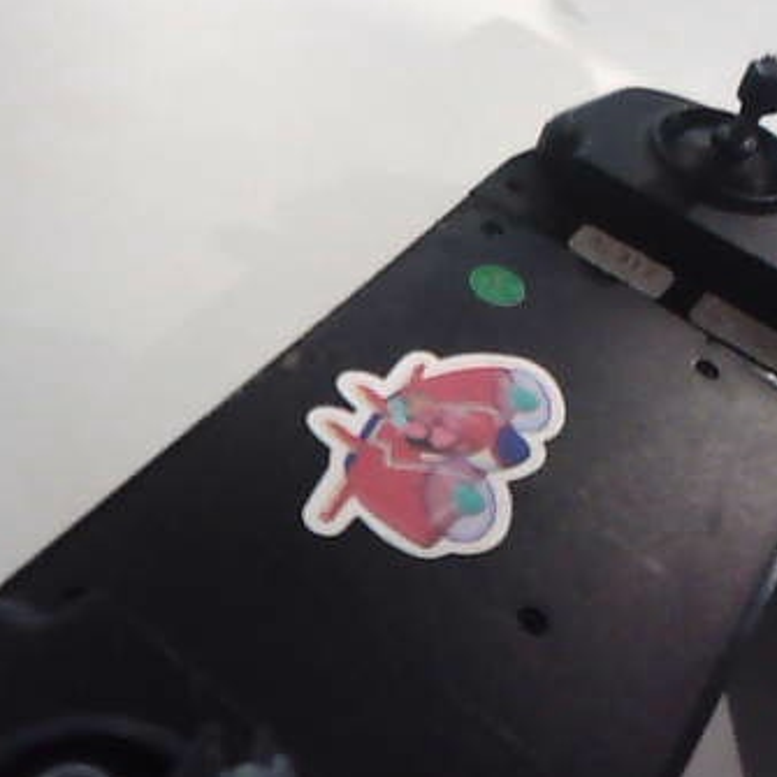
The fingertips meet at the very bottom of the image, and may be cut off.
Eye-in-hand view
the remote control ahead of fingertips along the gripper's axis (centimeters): 5.4
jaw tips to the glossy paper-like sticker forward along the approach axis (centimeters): 6.8
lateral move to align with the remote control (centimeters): right by 3.9
